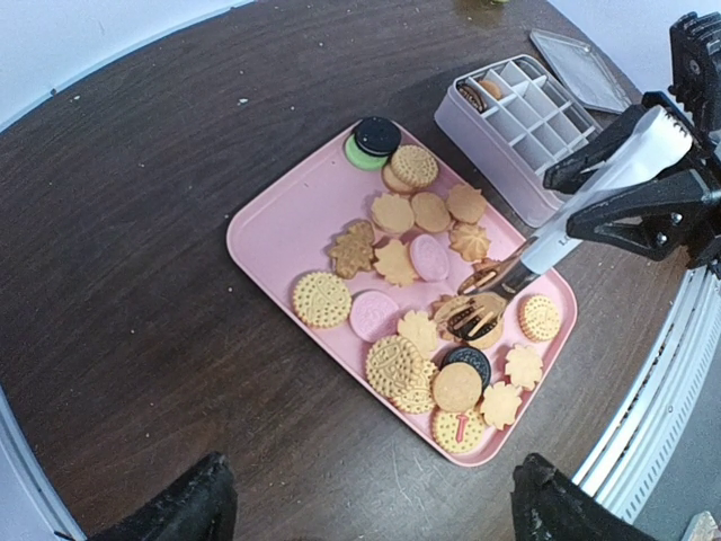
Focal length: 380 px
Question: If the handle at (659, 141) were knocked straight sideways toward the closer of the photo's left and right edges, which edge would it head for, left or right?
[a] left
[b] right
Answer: b

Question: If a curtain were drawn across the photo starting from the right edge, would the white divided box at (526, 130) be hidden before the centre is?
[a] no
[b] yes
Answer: b

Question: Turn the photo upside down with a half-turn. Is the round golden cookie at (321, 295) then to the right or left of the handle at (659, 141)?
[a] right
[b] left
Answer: a

